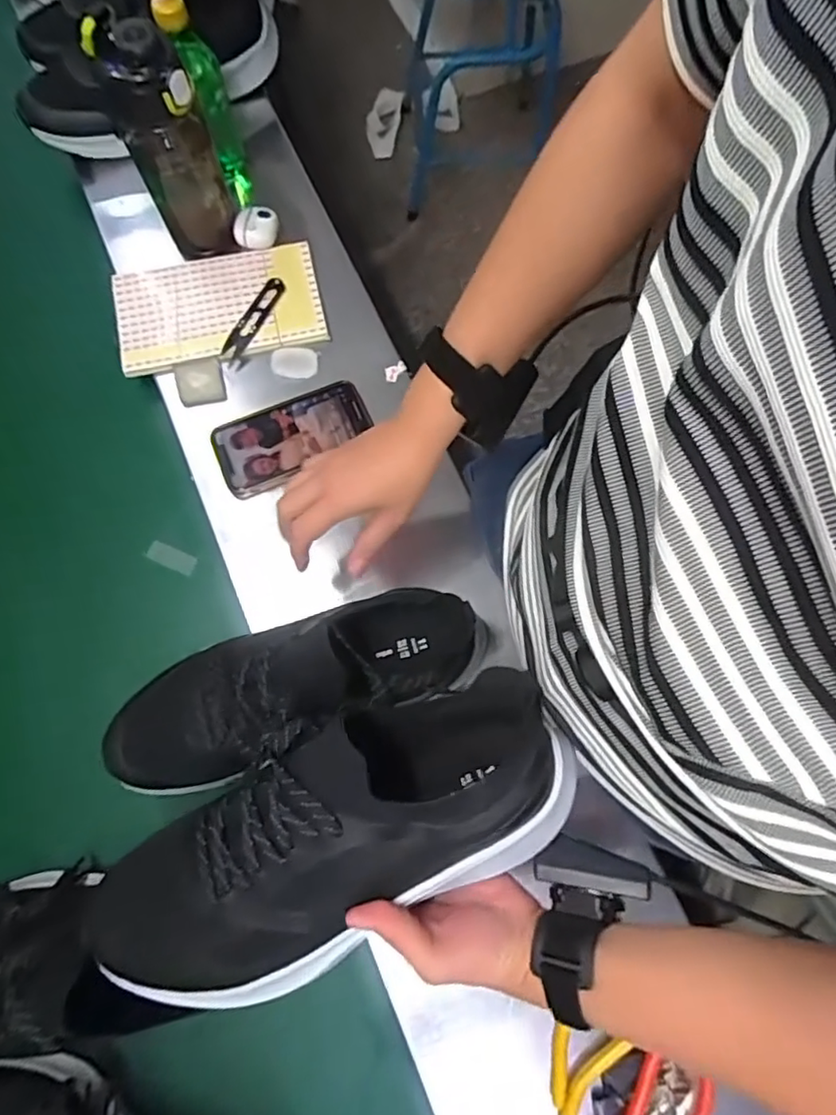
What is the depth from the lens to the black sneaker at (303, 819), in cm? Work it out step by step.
Edges: (102, 974), (551, 723)
True size across the line of sight ≈ 29.8 cm
Size in pixels = √((551 - 102)² + (974 - 723)²) = 514 px
Focal length ≈ 600 px
Depth = focal length · true size / size in pixels = 600 · 29.8 / 514 = 34.8 cm
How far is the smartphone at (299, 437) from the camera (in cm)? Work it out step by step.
Edges: (219, 467), (367, 409)
True size across the line of sight ≈ 15.5 cm
Size in pixels = √((367 - 219)² + (467 - 409)²) = 159 px
Depth = focal length · true size / size in pixels = 600 · 15.5 / 159 = 58.5 cm
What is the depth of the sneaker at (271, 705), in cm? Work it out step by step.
Edges: (104, 765), (474, 610)
True size across the line of sight ≈ 30.4 cm
Size in pixels = √((474 - 104)² + (765 - 610)²) = 401 px
Depth = focal length · true size / size in pixels = 600 · 30.4 / 401 = 45.5 cm
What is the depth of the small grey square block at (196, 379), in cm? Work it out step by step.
Edges: (176, 386), (223, 378)
True size across the line of sight ≈ 4.9 cm
Size in pixels = √((223 - 176)² + (386 - 378)²) = 48 px
Depth = focal length · true size / size in pixels = 600 · 4.9 / 48 = 61.2 cm
